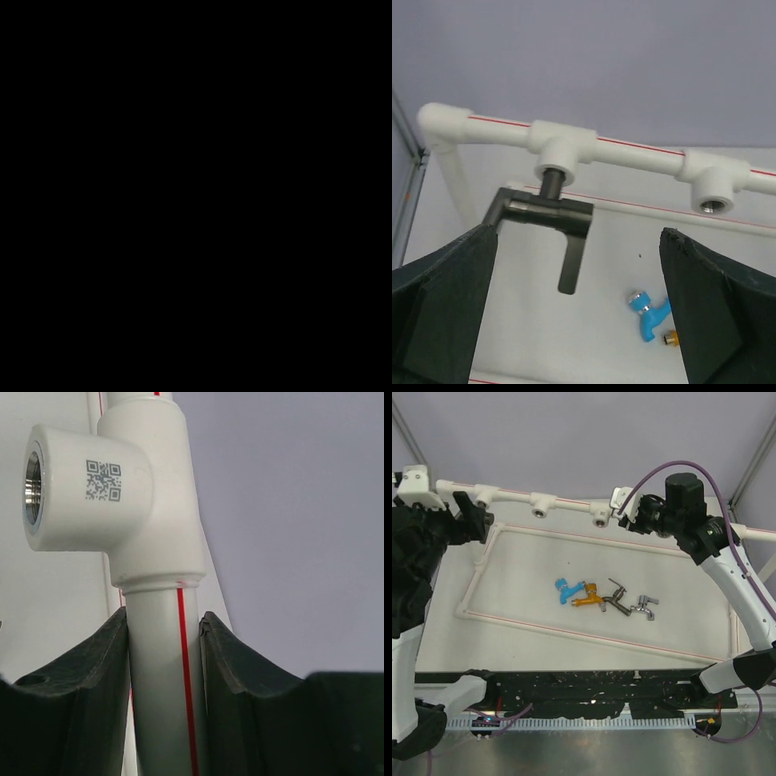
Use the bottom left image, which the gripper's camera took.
the depth at the tee at 110,486? Round it.
9 cm
Is the spot at pixel 280,487 out past 20 cm from the camera?
yes
Which has the lower depth value, the spot at pixel 69,487 or the spot at pixel 367,644?
the spot at pixel 69,487
what depth is the spot at pixel 184,647 at
Round it.
12 cm
Of the spot at pixel 39,537 and the spot at pixel 356,531, which has the smaller depth?
the spot at pixel 39,537
For the log: distance between the spot at pixel 367,644 and the spot at pixel 113,509? Round it.
52 cm
